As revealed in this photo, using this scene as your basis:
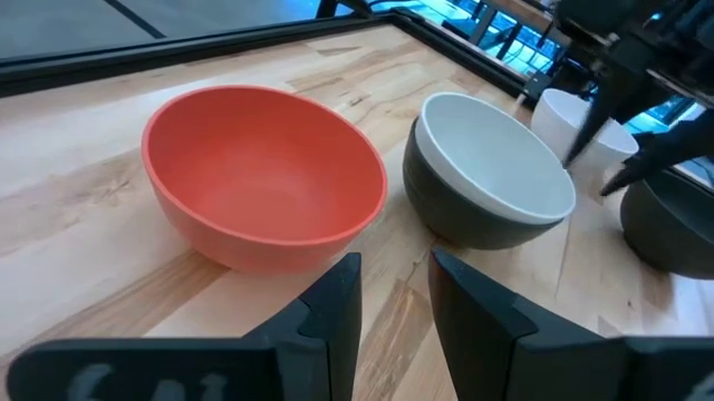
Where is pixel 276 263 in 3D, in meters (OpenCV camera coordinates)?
(-0.047, 0.033, 0.200)

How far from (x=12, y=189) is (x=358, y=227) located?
22.2cm

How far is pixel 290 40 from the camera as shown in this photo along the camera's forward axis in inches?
20.43

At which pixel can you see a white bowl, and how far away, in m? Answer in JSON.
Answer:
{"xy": [497, 157], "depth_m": 0.367}

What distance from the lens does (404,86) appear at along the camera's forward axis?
55.0 centimetres

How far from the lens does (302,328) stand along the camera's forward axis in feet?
0.202

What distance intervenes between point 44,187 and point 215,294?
136 mm

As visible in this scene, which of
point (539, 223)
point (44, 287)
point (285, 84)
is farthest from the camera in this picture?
point (285, 84)

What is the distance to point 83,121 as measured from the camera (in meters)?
0.284

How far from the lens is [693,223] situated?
0.455m

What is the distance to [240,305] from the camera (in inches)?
8.90

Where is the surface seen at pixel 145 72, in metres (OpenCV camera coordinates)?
(-0.213, -0.130, 0.355)

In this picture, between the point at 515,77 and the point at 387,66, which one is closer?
the point at 387,66

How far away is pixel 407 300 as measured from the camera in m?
0.273

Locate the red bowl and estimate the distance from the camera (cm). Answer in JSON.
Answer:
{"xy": [262, 179], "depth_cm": 29.1}

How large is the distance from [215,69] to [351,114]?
16.1 cm

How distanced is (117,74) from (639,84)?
0.423 meters

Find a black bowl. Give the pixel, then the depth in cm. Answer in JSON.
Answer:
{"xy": [469, 227], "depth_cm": 27.7}

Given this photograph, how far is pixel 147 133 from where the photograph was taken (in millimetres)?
202

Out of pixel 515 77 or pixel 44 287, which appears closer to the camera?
pixel 44 287
